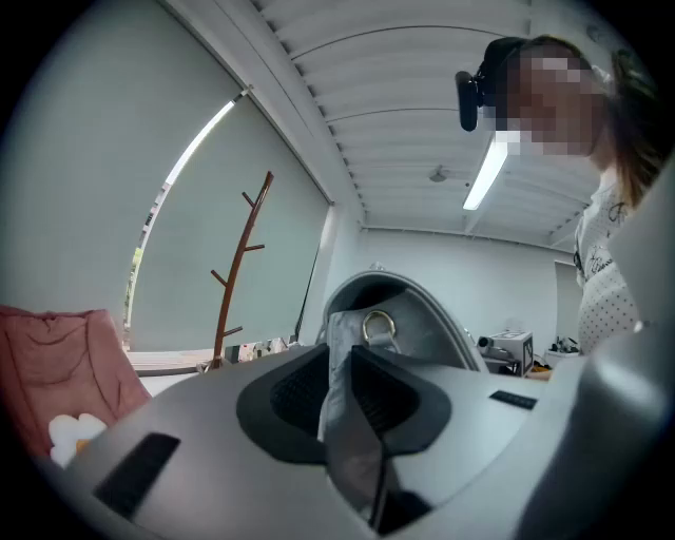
* **viewer distance to point <440, 154>:** 1.38m.
* **point <275, 160> z-depth:** 1.25m.
* **far object point <432, 151> vs point <366, 191>:** Point <366, 191>.
* **point <330, 255> z-depth:** 2.12m.
